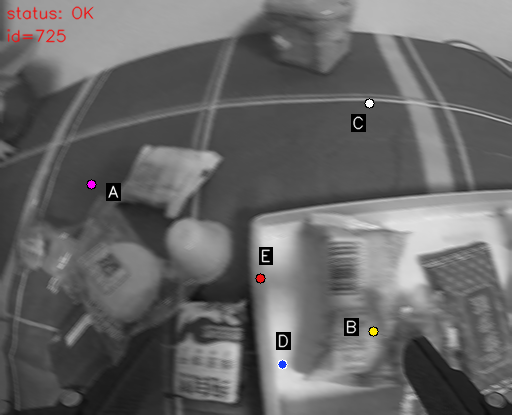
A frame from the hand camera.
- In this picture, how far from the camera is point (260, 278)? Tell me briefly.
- Looks like 0.173 m.
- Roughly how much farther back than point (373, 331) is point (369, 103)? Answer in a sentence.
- It's 0.124 m deeper.
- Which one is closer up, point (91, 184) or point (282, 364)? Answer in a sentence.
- It looks like point (282, 364) is nearer.
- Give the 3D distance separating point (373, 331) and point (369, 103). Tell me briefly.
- Around 0.214 m, point to point.
